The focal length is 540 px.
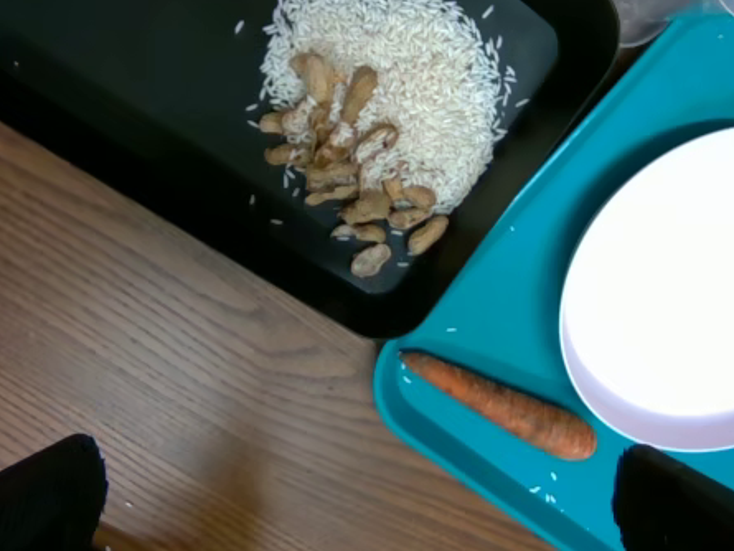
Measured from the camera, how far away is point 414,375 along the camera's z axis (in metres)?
0.318

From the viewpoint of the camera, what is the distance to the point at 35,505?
0.075m

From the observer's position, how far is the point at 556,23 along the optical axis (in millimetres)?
258

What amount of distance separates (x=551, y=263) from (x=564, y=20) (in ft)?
0.406

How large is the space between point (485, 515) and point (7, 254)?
1.079 feet

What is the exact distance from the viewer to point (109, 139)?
269 mm

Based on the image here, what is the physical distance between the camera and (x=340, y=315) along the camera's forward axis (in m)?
0.281

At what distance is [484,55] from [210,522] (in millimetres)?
323

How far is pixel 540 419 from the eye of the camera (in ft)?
1.036

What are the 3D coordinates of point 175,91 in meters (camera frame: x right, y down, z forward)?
(-0.095, -0.091, 0.263)

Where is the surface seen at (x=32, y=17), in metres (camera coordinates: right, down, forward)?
(-0.159, -0.123, 0.251)

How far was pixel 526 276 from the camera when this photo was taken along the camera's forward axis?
0.992ft

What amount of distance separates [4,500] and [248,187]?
0.732 ft

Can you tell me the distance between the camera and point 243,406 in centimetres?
32.1

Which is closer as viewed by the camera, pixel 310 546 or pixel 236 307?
pixel 236 307

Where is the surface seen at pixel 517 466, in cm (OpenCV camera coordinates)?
(9.5, 12.1, 34.1)

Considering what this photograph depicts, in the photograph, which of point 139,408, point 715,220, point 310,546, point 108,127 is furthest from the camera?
point 310,546

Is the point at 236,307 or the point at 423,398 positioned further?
the point at 423,398

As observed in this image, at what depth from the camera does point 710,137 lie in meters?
0.272

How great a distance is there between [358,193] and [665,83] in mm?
167

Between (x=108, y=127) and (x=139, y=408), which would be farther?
(x=139, y=408)

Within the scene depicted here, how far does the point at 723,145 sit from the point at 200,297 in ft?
0.953

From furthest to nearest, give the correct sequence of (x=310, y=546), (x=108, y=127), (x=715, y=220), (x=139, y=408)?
(x=310, y=546)
(x=139, y=408)
(x=715, y=220)
(x=108, y=127)
